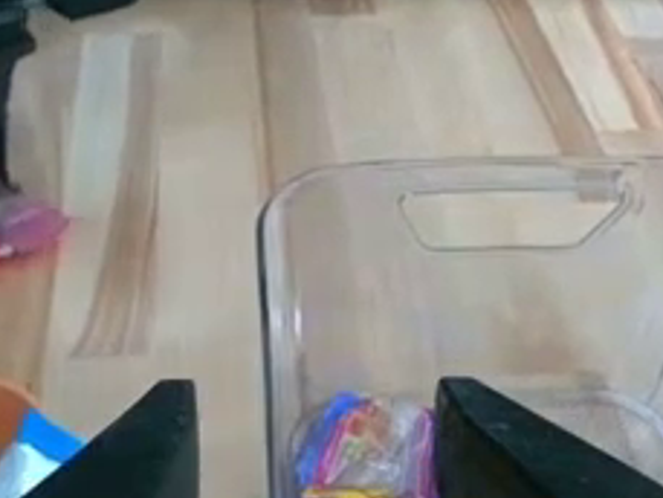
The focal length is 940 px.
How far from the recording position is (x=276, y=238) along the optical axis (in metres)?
0.277

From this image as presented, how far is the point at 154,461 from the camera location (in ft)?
0.261

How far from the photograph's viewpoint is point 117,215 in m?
0.426

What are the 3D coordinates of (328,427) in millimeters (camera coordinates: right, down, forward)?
(-2, 64, 340)

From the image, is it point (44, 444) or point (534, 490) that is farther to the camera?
point (44, 444)

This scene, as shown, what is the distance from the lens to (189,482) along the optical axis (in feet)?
0.284

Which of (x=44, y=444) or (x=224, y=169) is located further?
(x=224, y=169)

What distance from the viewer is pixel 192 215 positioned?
42.9 cm

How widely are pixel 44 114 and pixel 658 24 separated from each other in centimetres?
35.2

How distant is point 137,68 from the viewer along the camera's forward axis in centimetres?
50.9

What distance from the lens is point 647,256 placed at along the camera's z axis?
423 millimetres

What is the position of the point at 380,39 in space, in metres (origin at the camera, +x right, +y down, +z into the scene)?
(0.027, -0.118, 0.539)

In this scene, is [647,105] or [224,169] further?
[647,105]

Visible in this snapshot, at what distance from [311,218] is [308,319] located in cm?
10.1

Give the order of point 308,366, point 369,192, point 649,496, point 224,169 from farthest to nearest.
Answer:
point 224,169
point 308,366
point 369,192
point 649,496

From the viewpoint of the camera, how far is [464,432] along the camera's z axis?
0.314ft

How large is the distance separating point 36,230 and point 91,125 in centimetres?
7.8

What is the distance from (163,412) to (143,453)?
1.1cm

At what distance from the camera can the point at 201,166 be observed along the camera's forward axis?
0.453 metres

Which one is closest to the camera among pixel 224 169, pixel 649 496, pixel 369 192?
pixel 649 496

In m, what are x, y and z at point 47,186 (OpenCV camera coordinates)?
(-0.134, -0.029, 0.436)

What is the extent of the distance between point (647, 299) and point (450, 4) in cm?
24.2

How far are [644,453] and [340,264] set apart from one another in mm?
143
